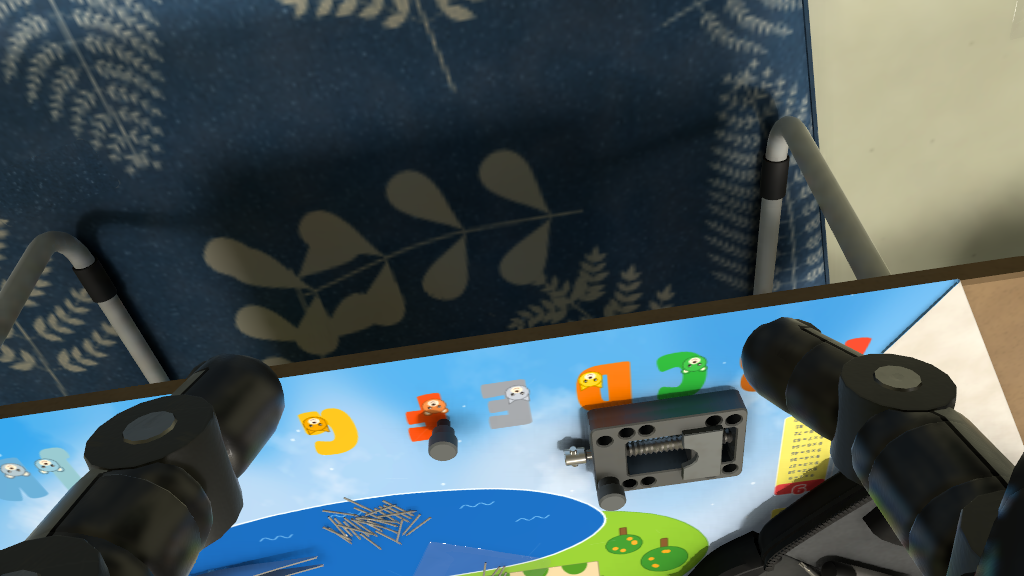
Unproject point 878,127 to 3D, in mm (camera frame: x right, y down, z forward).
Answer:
(324, -142, 614)

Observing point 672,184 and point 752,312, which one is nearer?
point 752,312

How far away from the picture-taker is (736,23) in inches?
18.19

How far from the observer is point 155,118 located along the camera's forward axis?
1.565 feet

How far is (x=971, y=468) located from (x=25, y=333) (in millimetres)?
679

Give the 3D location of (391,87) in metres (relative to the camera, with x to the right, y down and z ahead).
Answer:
(-0.082, -0.137, 0.474)

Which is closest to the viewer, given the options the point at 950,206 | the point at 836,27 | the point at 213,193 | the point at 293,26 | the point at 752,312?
the point at 752,312

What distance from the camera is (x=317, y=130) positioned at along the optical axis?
489 mm

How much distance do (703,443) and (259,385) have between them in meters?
0.200

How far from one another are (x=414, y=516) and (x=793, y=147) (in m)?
0.324

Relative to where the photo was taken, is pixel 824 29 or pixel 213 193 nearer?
pixel 213 193

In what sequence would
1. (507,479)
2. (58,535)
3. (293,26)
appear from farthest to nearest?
(293,26) → (507,479) → (58,535)

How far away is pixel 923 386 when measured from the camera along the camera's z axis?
0.106 m

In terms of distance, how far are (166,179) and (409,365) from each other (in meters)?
0.339

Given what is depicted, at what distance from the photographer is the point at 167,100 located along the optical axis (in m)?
0.470

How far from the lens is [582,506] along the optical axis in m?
0.324

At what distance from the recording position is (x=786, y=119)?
0.466m

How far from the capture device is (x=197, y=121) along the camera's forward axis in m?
0.480

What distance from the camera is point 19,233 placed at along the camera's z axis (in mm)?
524

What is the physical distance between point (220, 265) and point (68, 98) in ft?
0.506

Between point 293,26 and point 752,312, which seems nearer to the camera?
point 752,312

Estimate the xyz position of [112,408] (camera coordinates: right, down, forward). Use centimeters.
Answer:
(-15.5, 4.7, 26.8)

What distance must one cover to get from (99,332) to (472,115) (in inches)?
14.60
